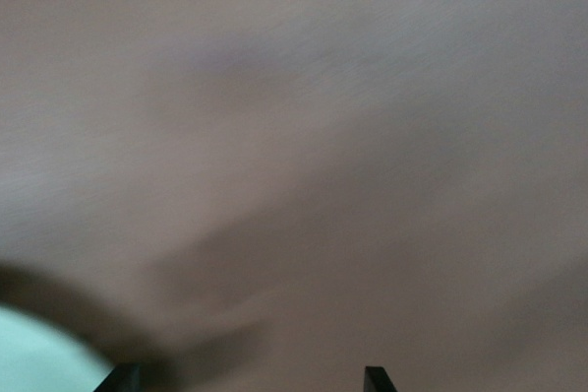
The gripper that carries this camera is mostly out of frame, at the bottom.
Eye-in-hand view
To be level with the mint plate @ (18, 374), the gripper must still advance 2.5 centimeters.
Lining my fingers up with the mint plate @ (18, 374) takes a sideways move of 12.0 centimeters to the left.
